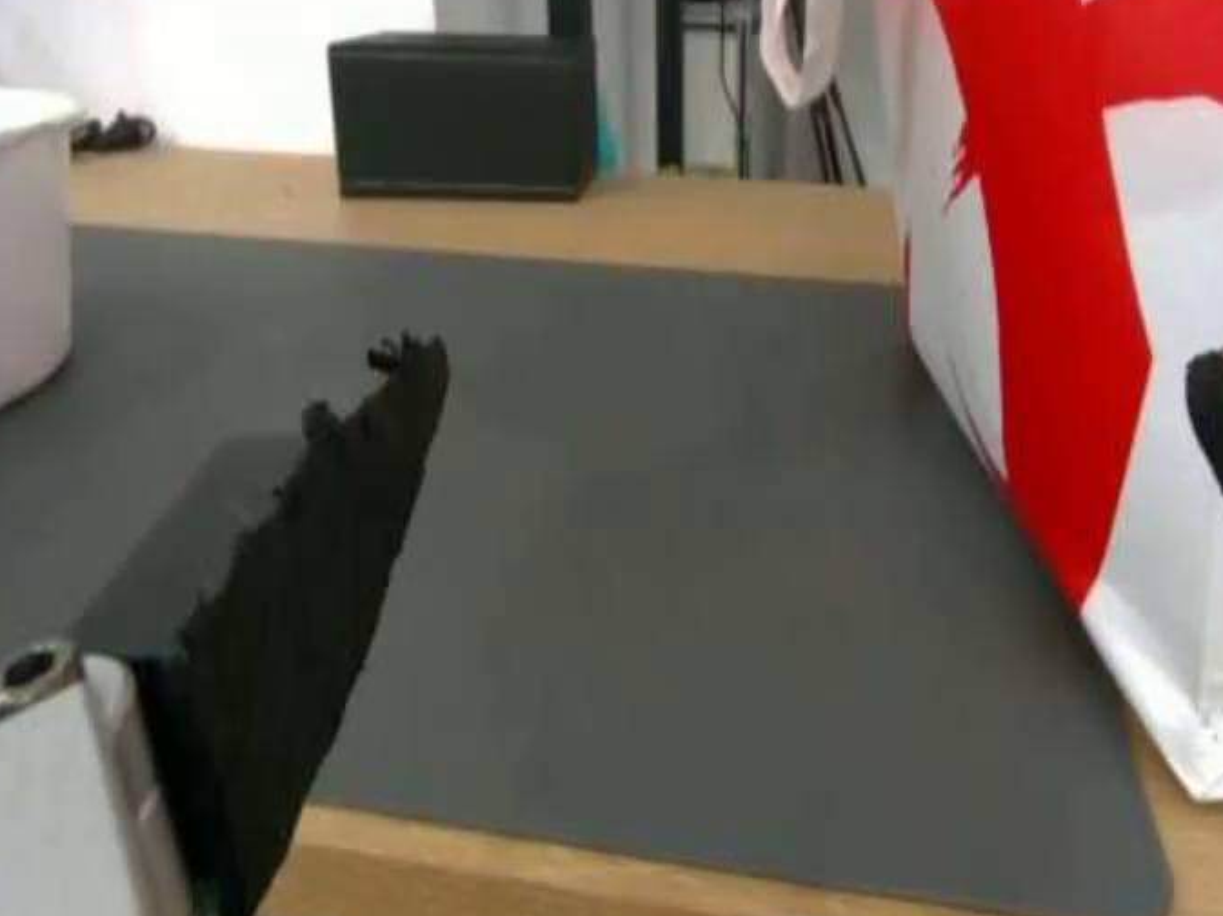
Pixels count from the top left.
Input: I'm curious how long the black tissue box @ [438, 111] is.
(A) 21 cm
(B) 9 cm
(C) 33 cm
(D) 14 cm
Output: A
